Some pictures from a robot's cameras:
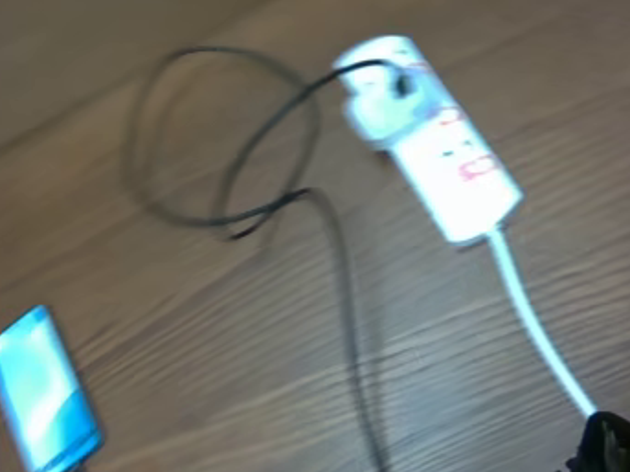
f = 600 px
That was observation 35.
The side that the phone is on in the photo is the left.
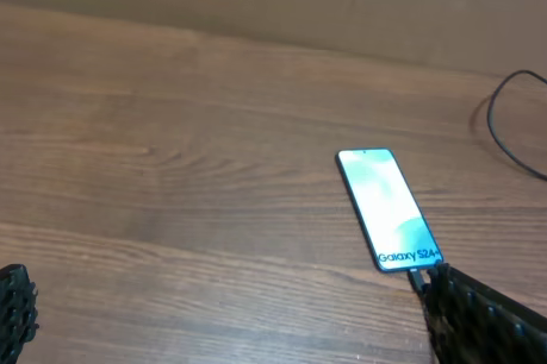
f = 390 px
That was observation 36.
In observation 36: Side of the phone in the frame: right.
